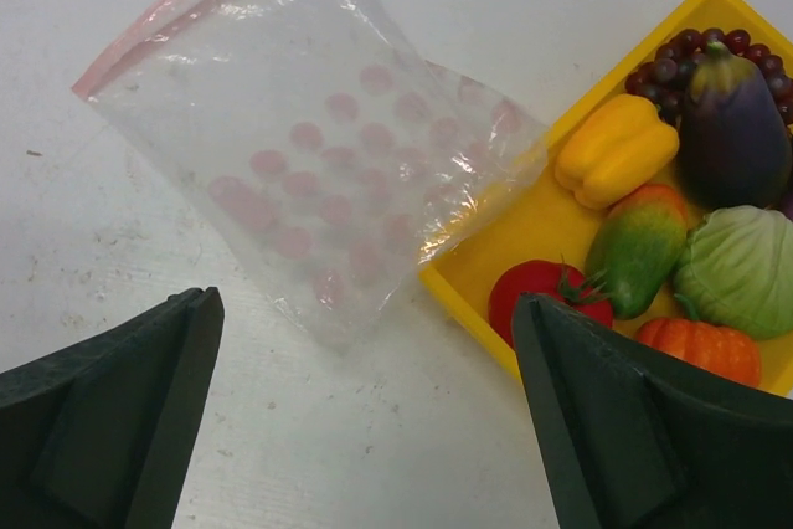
Question: Does the width of the green-orange fruit @ column 640, row 237 fall short of 0.09 metres?
Answer: yep

Question: Tell me which way the green-orange fruit @ column 640, row 237 should move sideways to be centred in the frame.
Answer: left

Question: Move the yellow tray @ column 545, row 227, not the camera: which way, horizontally, gets it centred in the image?
Answer: left

